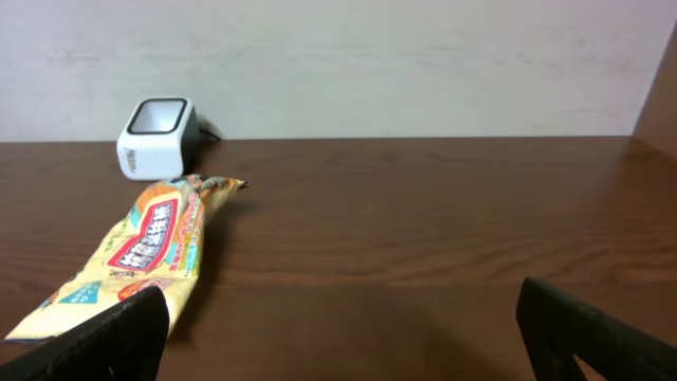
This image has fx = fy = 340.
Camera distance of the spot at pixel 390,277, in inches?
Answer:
That's 12.8 inches.
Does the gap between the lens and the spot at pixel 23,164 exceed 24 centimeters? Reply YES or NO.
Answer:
YES
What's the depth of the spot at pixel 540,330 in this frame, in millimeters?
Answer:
Somewhere near 85 millimeters.
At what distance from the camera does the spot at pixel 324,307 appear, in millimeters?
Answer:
I'd estimate 296 millimeters.
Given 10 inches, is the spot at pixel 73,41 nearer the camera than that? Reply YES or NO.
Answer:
NO
